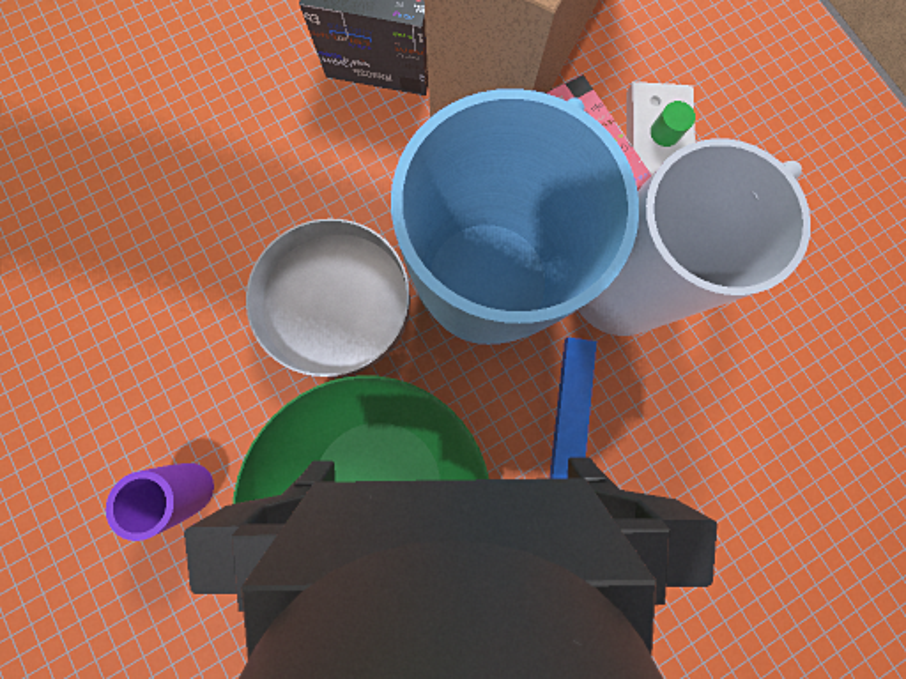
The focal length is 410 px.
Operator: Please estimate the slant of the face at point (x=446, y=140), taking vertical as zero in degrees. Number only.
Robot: 1
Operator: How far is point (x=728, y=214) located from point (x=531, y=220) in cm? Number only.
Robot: 10
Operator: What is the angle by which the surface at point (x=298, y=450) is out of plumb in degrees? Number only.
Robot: 42
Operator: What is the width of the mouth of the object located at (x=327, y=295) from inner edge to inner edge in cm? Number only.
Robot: 9
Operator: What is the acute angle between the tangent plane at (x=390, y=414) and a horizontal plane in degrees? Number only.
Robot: 41
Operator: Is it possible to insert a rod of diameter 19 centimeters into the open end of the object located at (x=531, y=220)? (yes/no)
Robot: No
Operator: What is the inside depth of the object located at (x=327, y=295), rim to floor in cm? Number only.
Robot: 2
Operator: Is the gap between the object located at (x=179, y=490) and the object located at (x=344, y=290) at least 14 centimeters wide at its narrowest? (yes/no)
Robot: No
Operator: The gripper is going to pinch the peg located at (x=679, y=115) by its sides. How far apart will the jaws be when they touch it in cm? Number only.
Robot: 2
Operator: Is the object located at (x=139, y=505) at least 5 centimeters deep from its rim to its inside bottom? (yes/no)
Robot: No
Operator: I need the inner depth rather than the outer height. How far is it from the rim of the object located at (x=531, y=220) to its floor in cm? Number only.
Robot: 10
